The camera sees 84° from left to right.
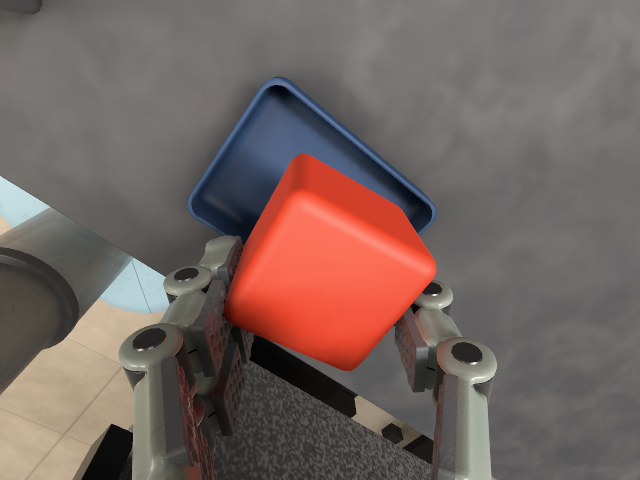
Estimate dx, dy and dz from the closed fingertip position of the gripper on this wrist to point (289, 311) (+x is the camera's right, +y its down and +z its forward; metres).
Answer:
(-0.006, 0.002, -0.040)

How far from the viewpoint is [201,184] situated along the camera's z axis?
19.1 centimetres

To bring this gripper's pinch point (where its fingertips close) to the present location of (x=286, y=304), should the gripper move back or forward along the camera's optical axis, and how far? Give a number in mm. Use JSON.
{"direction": "back", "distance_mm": 41}

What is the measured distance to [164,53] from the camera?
0.609 feet

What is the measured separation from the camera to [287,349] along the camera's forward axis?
281 millimetres

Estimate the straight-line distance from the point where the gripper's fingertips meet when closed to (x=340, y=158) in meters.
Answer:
0.09

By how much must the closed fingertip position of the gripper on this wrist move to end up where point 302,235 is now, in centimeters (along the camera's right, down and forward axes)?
(-0.2, -2.0, -5.1)

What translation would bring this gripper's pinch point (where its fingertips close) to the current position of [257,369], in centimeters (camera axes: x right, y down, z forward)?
(-11.3, 22.1, 51.1)

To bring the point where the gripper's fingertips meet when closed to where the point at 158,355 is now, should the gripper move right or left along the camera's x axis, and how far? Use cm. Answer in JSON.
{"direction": "left", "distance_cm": 3.5}

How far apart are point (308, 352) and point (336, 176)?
0.06 m

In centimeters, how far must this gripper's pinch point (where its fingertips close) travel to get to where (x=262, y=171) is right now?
9.5

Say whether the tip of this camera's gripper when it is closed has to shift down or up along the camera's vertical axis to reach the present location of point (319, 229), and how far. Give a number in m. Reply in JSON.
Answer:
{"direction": "up", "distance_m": 0.022}

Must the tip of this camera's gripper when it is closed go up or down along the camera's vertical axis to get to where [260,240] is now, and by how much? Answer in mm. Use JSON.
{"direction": "up", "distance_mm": 19}

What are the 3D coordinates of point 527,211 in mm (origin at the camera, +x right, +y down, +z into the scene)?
(137, -19, 234)

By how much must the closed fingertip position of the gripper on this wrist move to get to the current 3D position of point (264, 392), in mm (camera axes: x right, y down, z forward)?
(-96, 252, 482)

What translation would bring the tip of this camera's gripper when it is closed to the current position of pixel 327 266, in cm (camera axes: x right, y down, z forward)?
(0.5, -1.2, -4.6)

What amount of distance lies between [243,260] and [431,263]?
6.0 cm

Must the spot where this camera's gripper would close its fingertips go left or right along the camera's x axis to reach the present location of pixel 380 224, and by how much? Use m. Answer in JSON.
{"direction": "right", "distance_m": 0.020}

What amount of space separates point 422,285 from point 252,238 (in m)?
0.06

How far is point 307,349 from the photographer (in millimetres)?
112
